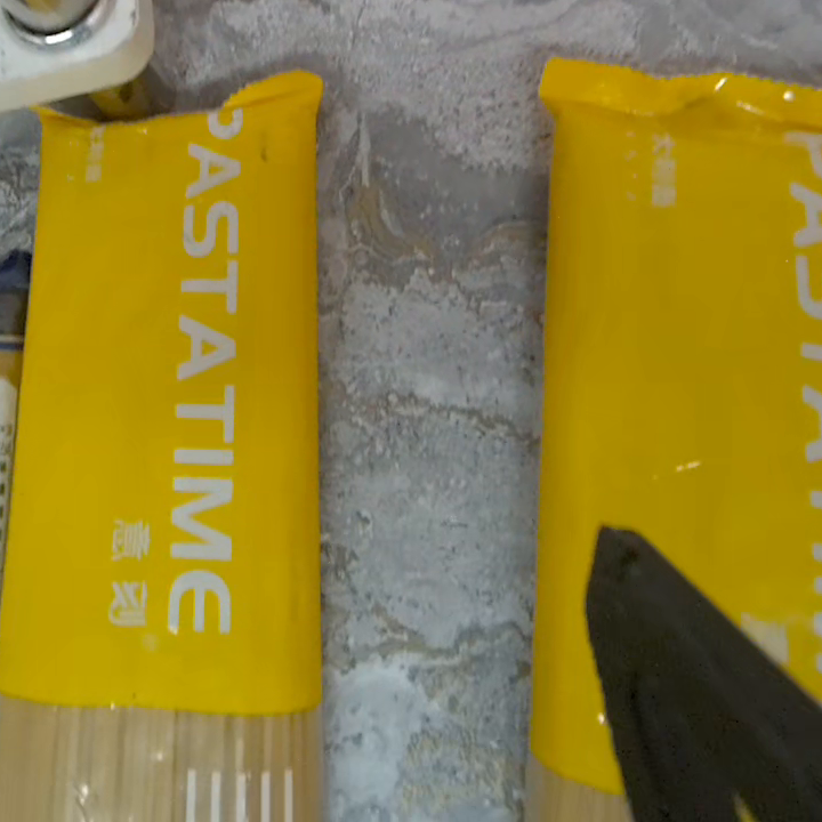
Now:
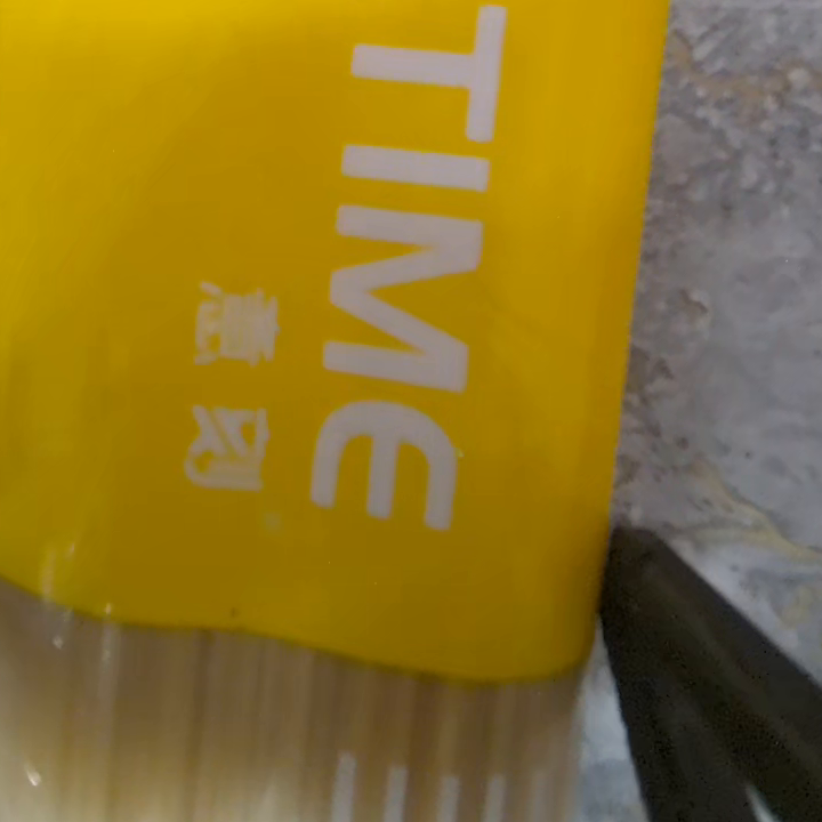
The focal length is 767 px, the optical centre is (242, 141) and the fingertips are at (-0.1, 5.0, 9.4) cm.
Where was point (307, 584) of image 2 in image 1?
[168, 672]
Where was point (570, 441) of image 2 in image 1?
[284, 580]
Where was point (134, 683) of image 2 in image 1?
[84, 739]
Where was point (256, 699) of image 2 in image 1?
[147, 740]
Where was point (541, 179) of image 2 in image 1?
[256, 458]
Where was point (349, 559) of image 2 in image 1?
[187, 656]
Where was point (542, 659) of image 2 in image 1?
[285, 702]
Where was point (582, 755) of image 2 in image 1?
[338, 795]
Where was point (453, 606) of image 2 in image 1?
[235, 671]
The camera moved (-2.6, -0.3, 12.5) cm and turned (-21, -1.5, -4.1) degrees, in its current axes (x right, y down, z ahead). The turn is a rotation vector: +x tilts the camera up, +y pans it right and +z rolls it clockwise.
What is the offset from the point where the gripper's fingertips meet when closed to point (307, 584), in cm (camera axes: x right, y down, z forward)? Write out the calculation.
Match in image 1: (168, 672)
Lens distortion: small, but non-square pixels can throw off triangulation
Depth by eye ≈ 8.5 cm
Right of the camera ≈ 0.7 cm
Down from the camera ≈ 4.6 cm
From the fingertips = (right, down, depth) - fingertips = (0.7, 4.6, 8.5) - (-0.1, 5.0, 9.4) = (0.8, -0.4, -0.9) cm
If I closed now, would that point be between the fingertips? yes
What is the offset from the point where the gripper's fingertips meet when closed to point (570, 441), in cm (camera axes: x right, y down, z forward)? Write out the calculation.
Match in image 1: (284, 580)
Lens distortion: small
Corrected for the turn = (284, 580) rotated by (21, 1.5, 4.1) degrees = (280, 262)
Disparity in x = 280 - 570 = -290 px
Pixels from centre = 280 - 242 = 38 px
Depth = (focal length * move right - pixels from centre * move ahead) / disparity = (767 * (-2.6) - 38 * 12.5) / (-290) = (-1994.2 - 475) / (-290) = -2469.2 / (-290) = 8.5 cm
Right of the camera ≈ 3.6 cm
Down from the camera ≈ 3.1 cm
From the fingertips = (right, down, depth) - fingertips = (3.6, 3.1, 8.5) - (-0.1, 5.0, 9.4) = (3.7, -1.9, -0.9) cm
If I closed now, would that point be between the fingertips? no
